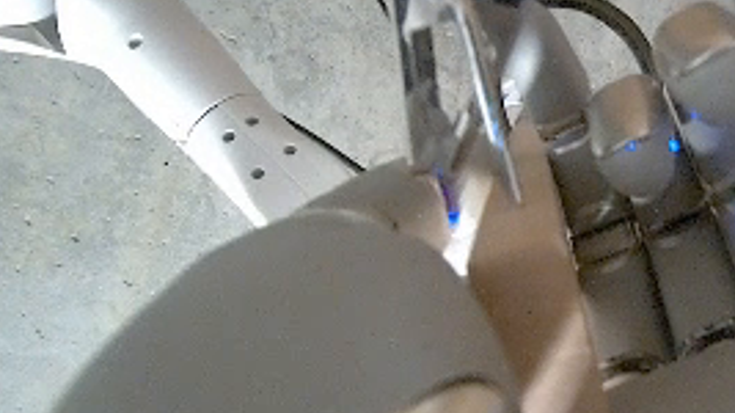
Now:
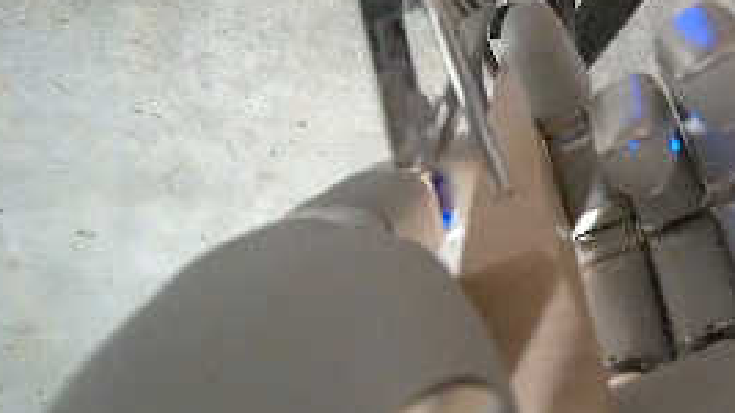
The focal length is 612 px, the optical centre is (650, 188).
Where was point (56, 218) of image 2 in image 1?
out of view
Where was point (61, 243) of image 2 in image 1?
out of view
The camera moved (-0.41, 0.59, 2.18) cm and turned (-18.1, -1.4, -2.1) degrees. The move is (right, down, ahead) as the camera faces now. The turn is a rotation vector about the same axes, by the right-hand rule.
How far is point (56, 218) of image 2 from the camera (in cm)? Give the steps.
Same point in image 1: out of view, so can't triangulate
Estimated depth ~ 80.7 cm
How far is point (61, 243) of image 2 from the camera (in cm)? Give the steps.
Same point in image 1: out of view, so can't triangulate
Estimated depth ~ 82.4 cm
